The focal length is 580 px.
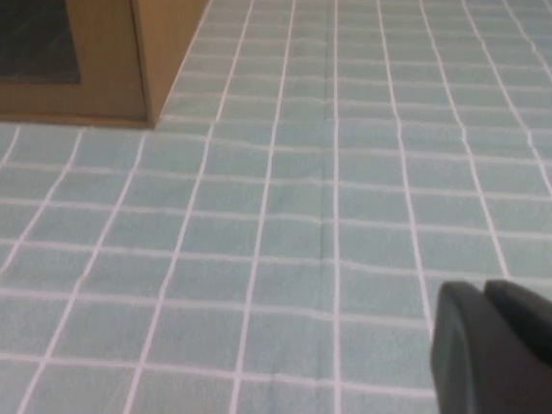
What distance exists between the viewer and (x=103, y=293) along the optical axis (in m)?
0.32

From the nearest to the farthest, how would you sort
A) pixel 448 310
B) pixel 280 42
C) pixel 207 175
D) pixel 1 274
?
pixel 448 310 → pixel 1 274 → pixel 207 175 → pixel 280 42

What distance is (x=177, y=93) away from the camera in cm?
50.5

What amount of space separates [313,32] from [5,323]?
1.416 ft

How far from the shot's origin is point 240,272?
1.102ft

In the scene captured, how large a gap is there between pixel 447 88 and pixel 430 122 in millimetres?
63

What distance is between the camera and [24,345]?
293 millimetres

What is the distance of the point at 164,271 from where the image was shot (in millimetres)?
336

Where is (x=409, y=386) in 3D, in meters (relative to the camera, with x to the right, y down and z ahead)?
(0.062, 0.085, 0.279)

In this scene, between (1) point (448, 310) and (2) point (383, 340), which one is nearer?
(1) point (448, 310)

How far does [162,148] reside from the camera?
437 millimetres

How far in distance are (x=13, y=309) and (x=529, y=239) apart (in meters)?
0.30

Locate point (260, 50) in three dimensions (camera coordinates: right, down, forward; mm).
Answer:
(-16, -154, 575)

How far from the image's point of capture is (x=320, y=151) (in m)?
0.44

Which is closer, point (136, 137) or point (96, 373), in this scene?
point (96, 373)

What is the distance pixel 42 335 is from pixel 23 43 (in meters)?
0.23

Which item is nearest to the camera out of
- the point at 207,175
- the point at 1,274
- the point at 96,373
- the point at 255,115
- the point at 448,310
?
the point at 448,310

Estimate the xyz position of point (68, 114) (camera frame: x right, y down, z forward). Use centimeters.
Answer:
(-16.3, -7.3, 45.8)

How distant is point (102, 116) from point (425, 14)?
382 mm

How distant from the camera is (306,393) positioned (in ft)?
0.90

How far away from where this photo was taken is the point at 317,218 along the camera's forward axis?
1.233ft

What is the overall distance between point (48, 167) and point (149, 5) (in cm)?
13.9
